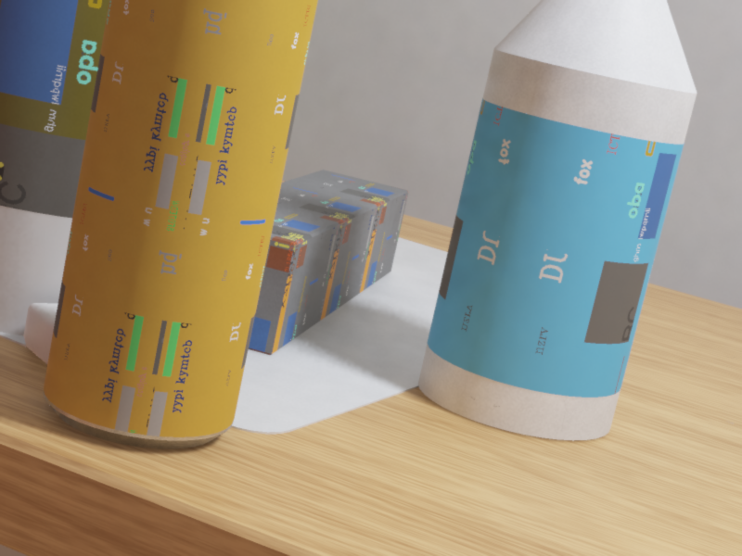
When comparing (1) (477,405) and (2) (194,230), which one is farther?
(1) (477,405)

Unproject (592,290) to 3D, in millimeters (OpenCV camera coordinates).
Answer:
(70, 4, 452)

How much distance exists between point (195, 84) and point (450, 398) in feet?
0.532

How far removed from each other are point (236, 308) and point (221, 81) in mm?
61

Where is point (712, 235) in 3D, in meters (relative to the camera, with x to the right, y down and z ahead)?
(0.230, -0.028, 0.955)

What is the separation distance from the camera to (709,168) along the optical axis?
952 millimetres

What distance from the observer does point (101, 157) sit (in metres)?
0.363

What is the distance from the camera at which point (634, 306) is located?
0.467 meters

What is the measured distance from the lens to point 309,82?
106.1 cm

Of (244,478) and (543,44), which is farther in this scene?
(543,44)

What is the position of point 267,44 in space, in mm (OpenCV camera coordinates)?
(-26, -59, 356)

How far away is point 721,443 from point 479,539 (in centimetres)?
16.8

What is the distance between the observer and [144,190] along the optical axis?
35.8 cm

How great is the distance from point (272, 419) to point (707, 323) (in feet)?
1.166

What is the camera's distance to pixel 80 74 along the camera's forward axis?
434 mm

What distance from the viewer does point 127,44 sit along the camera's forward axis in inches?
14.01

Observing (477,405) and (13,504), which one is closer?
(13,504)

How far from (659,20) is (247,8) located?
159 mm

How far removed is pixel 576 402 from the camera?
46.2 cm

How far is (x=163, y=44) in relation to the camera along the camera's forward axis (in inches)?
13.80

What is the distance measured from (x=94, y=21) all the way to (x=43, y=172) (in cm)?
4.9
